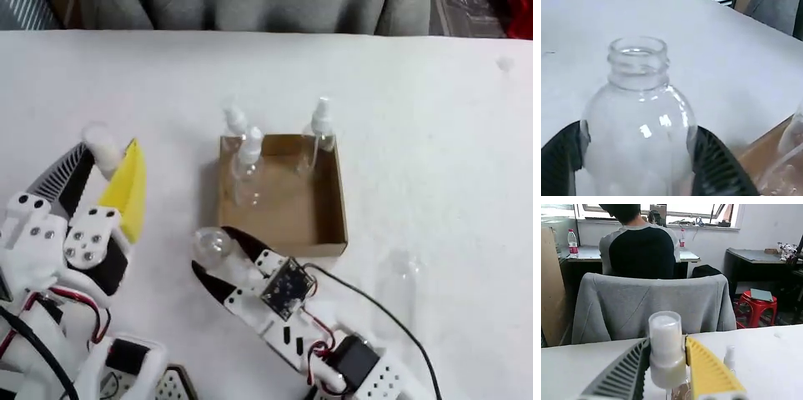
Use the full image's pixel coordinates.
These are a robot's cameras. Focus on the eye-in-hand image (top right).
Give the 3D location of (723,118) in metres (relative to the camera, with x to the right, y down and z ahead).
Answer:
(0.053, 0.022, 0.328)

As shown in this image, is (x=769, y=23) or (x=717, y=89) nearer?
(x=717, y=89)

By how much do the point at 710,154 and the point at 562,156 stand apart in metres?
0.052

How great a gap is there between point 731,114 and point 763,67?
0.390 ft

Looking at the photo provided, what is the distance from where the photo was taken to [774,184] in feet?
0.830

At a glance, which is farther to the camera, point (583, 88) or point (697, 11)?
point (697, 11)

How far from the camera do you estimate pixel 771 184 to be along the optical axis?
255mm

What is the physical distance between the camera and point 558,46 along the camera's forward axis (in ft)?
1.240

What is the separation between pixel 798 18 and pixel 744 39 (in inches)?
4.13

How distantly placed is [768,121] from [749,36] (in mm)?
191

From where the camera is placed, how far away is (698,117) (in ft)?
1.061

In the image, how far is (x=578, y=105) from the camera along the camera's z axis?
0.305 metres

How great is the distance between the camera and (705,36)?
465mm

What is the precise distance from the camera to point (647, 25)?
464mm

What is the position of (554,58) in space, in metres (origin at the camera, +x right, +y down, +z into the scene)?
(-0.139, -0.047, 0.358)

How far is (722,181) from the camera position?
0.099m
